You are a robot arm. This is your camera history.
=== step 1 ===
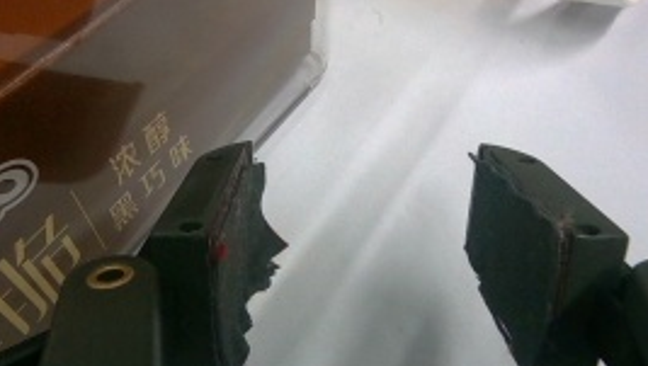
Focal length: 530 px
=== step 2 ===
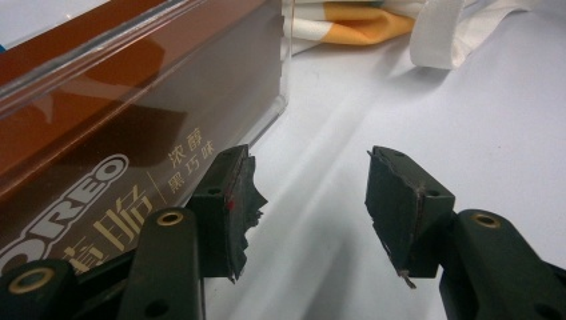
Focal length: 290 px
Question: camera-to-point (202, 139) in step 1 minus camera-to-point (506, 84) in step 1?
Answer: -45 mm.

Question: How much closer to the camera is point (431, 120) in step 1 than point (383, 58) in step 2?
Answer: 39 mm.

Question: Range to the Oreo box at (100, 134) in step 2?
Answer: 71 mm.

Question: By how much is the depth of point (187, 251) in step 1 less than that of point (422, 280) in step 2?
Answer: 42 mm.

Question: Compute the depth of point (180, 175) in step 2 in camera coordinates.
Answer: 105 mm.

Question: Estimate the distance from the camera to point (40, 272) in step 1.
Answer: 91 mm.

